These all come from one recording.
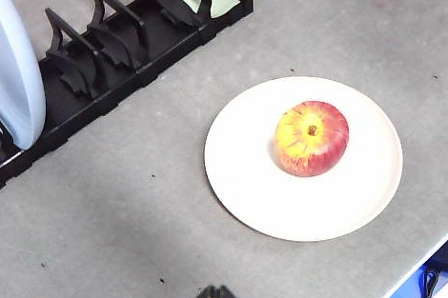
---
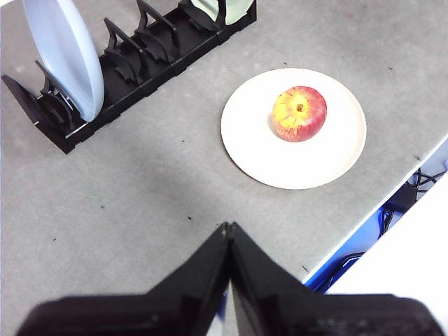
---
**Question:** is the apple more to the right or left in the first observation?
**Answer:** right

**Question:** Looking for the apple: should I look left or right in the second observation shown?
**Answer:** right

